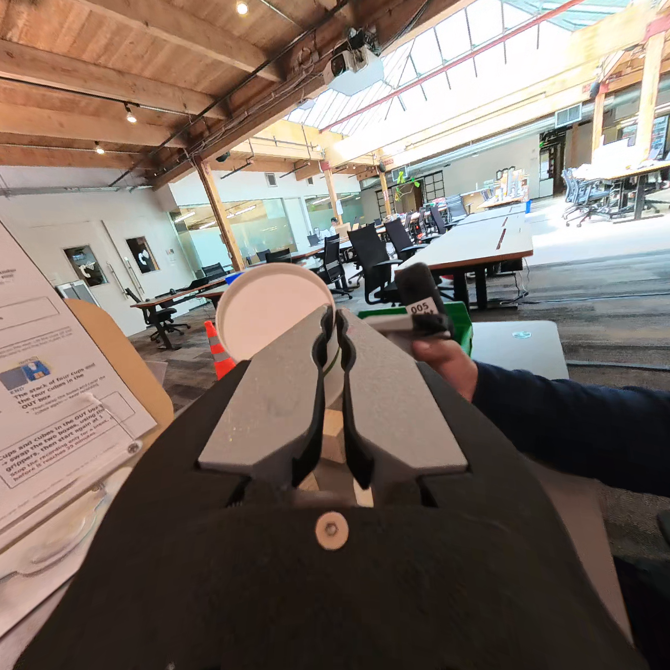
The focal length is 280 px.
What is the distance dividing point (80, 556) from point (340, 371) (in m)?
0.472

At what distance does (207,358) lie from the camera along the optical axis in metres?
3.465

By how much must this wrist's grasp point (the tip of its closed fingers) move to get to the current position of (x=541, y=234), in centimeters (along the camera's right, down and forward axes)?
(364.4, -176.3, 480.9)

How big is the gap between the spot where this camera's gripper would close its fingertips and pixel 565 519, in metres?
0.316

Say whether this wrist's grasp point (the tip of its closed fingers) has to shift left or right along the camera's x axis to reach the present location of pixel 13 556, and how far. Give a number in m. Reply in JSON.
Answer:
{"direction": "left", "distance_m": 0.438}

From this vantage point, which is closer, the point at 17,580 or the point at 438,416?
the point at 438,416

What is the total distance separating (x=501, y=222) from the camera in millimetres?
2686

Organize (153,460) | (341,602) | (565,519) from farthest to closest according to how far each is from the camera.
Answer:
1. (565,519)
2. (153,460)
3. (341,602)

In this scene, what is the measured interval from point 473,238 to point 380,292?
2.703 ft

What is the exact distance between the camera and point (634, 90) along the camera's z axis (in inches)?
192.82

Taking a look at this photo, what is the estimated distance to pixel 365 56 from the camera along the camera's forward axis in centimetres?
302.2

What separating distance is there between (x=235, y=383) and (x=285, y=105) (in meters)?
5.445

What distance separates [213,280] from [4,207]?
11.919 ft

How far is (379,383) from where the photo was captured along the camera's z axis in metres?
0.087

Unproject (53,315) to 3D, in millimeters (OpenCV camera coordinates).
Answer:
(-370, -25, 369)

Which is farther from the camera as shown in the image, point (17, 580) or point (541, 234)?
point (541, 234)

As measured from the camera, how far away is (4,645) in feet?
0.951

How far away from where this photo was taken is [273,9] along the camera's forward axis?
3087mm

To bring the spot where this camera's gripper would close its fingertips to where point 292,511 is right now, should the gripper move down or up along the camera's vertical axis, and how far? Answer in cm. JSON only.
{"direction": "down", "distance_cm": 4.7}

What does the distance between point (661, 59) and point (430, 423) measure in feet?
24.884

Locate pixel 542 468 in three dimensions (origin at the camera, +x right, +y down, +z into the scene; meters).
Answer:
(0.239, 0.153, 0.323)

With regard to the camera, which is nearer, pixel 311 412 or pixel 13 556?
pixel 311 412

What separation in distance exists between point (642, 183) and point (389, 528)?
6.614 m

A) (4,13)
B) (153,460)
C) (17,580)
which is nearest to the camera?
(153,460)

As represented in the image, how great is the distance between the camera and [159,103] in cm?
384.3

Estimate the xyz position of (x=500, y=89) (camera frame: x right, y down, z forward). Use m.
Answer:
(2.935, -4.345, 4.983)

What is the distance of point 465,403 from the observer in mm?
80
